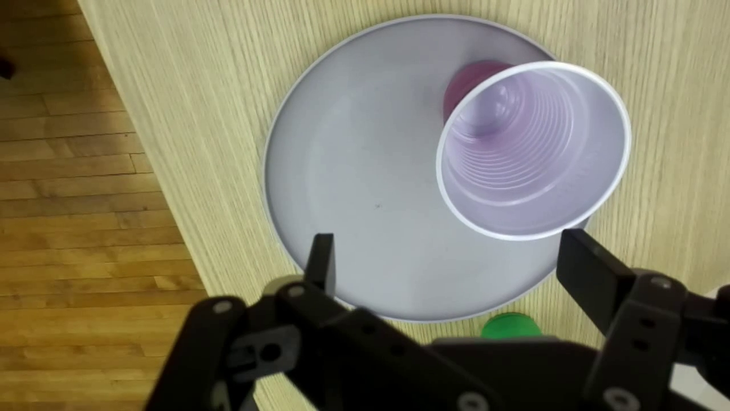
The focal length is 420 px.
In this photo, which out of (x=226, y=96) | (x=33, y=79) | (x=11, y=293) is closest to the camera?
(x=226, y=96)

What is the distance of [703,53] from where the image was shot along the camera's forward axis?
0.935 ft

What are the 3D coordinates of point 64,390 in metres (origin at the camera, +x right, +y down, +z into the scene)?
(-1.223, 0.741, 1.684)

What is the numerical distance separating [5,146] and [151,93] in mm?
1268

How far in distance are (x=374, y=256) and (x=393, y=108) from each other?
13.1cm

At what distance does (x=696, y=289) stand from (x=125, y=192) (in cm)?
135.0

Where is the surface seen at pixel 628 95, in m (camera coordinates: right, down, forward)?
(0.186, -0.079, 0.299)

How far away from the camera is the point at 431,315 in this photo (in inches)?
15.46

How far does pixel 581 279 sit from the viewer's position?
14.5 cm

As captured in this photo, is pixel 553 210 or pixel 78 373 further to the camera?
pixel 78 373

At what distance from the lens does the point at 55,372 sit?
1.639 m

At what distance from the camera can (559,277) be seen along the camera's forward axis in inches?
6.37

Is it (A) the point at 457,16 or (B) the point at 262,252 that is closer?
(A) the point at 457,16

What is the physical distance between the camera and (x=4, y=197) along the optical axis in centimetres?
129.0

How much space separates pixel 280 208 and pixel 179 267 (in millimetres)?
1181

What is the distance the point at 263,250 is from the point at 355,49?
0.614ft

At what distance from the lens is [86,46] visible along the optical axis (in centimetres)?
106.8

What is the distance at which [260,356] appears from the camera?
0.115 meters

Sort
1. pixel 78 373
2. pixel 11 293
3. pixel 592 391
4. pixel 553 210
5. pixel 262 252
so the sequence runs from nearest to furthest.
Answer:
pixel 592 391 → pixel 553 210 → pixel 262 252 → pixel 11 293 → pixel 78 373

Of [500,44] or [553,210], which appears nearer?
[553,210]

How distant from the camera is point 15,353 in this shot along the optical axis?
1601 mm

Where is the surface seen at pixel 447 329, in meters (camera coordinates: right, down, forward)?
(0.077, 0.119, 0.405)

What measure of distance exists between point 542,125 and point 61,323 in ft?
5.903
